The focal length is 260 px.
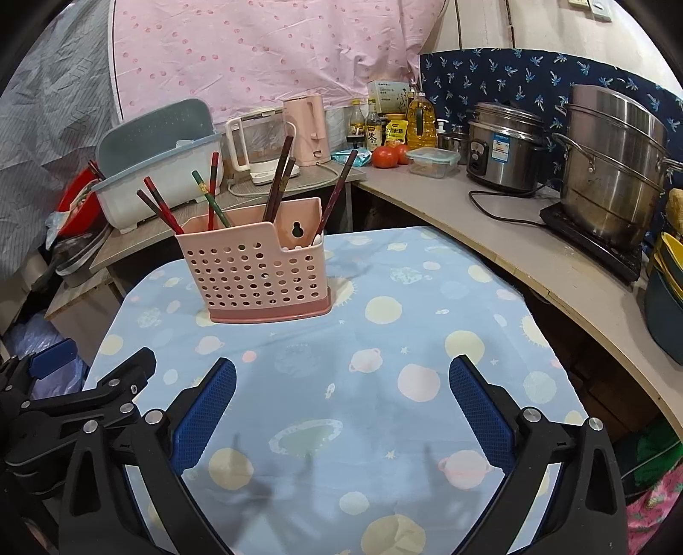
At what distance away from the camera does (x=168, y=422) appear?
62 mm

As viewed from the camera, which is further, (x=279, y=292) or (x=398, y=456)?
(x=279, y=292)

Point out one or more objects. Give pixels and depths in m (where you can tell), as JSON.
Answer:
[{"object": "steel pot", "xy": [615, 171]}, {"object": "pink perforated utensil holder", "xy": [256, 273], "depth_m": 0.310}, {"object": "rice cooker", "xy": [504, 145], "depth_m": 0.541}, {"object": "grey dish-drainer box", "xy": [158, 171], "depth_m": 0.504}, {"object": "curved counter", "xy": [534, 252], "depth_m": 0.396}, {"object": "blue planet-print tablecloth", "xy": [342, 384], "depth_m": 0.272}]

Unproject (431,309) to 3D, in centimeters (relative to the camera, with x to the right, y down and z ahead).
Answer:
(12.1, 3.0, 35.0)

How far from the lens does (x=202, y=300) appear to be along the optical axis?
399mm

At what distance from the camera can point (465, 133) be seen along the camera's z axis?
0.83 meters

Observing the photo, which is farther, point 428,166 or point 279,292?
point 428,166

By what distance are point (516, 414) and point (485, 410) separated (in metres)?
0.01

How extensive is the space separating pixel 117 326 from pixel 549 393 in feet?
2.20

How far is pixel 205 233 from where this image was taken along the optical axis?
27.0cm

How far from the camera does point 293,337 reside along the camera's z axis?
0.33 meters

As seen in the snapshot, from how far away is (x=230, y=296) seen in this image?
1.092ft

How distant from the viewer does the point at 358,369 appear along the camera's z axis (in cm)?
28.7

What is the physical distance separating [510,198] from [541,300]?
0.40 m

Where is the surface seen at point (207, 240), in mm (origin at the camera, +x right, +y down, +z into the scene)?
(-159, -55, 276)

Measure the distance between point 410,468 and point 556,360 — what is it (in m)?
0.24

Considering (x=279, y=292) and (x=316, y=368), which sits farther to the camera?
(x=279, y=292)

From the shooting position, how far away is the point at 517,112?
0.47 meters
